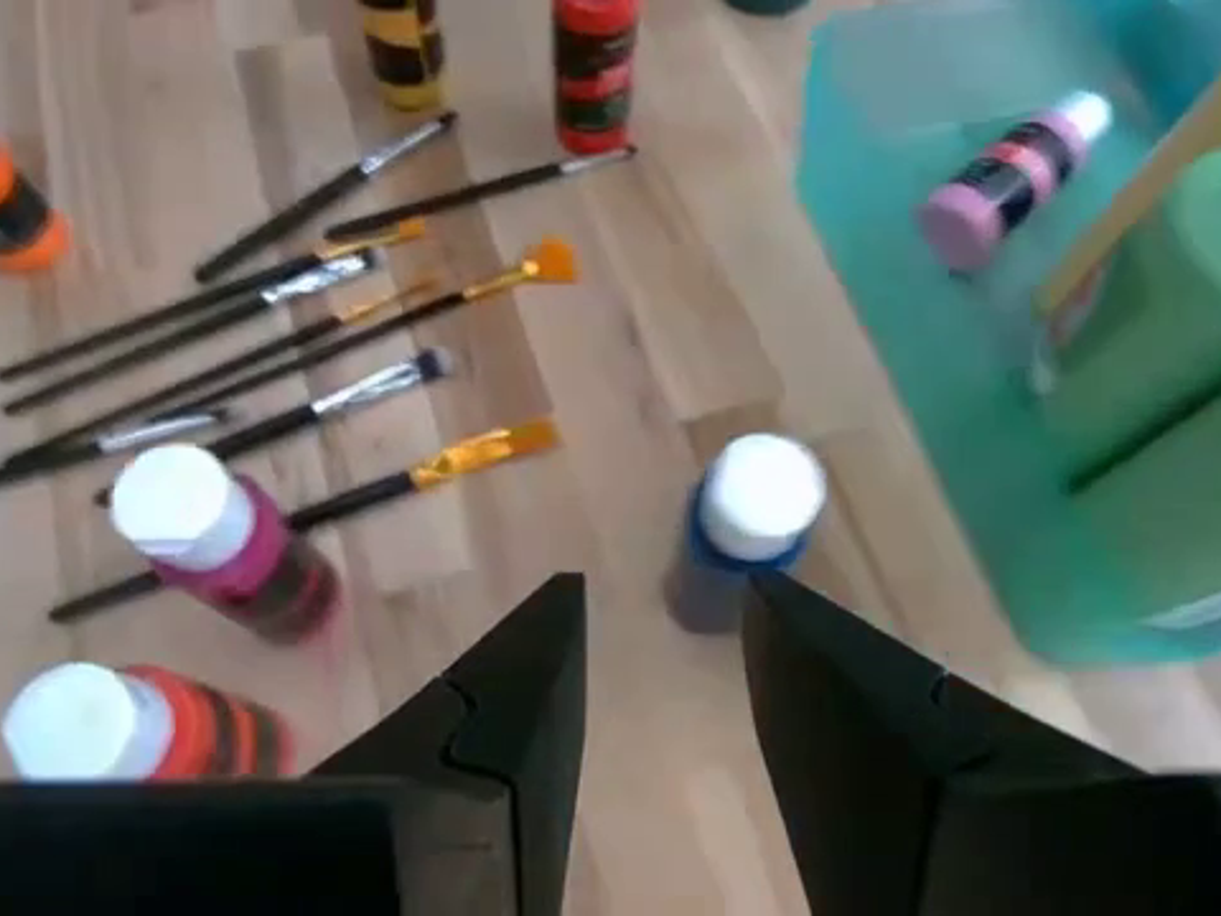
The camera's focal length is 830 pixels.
Q: Is the breadth of the pink bottle located at 194,512 smaller than 1 centimeter? Answer yes or no.
A: no
